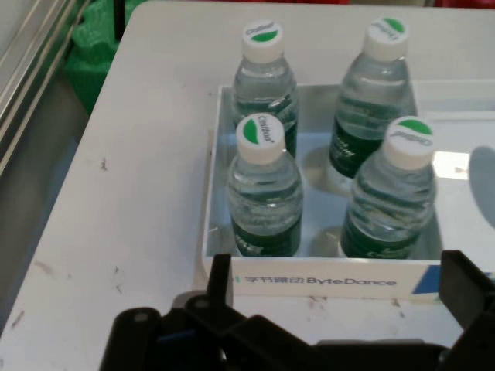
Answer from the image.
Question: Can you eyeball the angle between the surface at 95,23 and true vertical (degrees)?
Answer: 89

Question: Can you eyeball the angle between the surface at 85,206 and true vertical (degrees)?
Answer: 90

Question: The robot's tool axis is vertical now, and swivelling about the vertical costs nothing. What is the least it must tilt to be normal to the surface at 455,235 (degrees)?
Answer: 4

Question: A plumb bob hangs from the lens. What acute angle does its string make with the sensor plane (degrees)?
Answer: 57

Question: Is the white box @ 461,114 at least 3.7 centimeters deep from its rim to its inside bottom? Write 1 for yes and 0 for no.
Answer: 1

